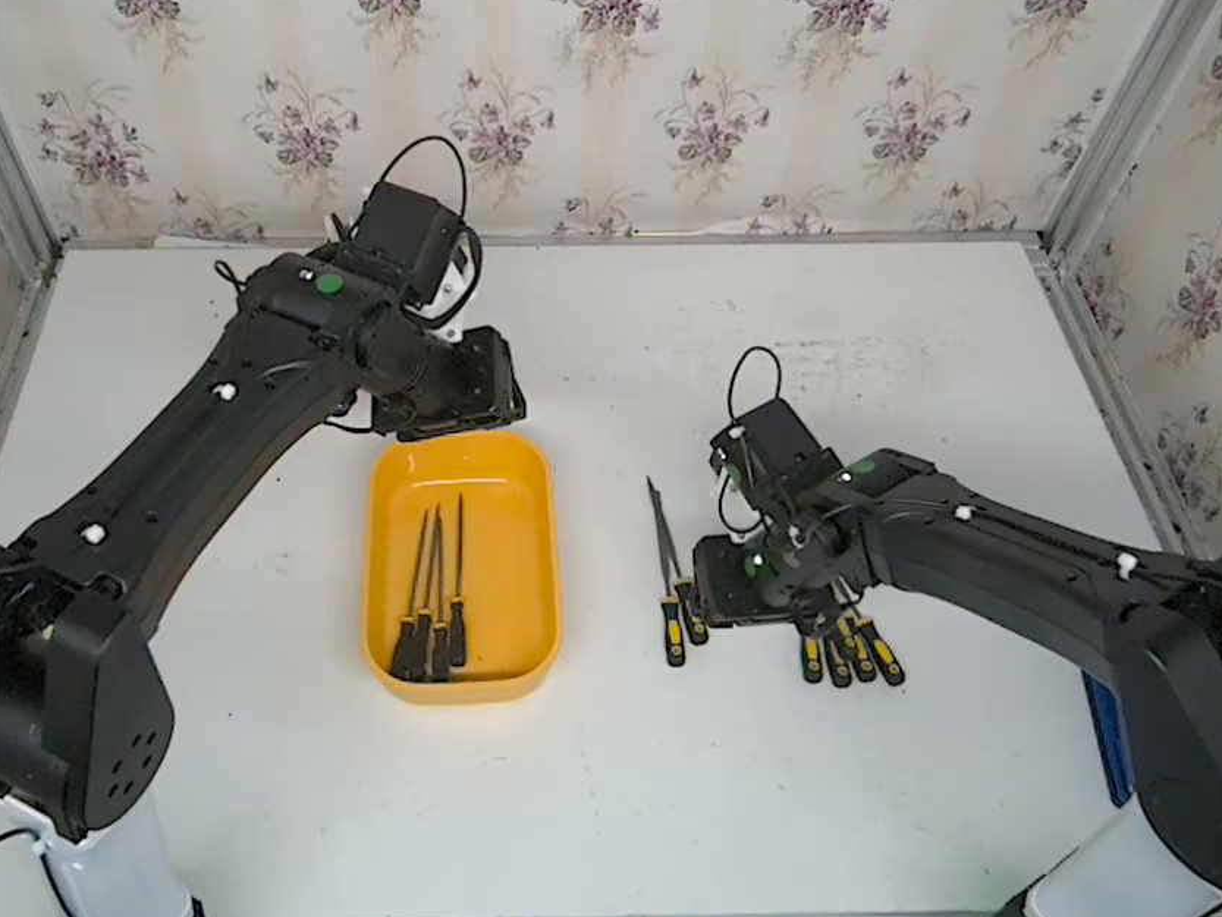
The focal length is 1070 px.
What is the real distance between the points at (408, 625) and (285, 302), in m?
0.42
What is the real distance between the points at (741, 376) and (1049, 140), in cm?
65.3
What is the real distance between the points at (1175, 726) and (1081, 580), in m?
0.08
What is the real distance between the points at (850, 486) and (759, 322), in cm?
51.4
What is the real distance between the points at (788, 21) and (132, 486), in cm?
82.7
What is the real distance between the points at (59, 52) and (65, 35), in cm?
1.8
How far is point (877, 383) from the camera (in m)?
1.11
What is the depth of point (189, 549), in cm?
51.7
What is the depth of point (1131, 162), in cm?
115.2
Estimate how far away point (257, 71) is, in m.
1.10
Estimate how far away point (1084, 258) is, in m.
1.26
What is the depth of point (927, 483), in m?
0.65
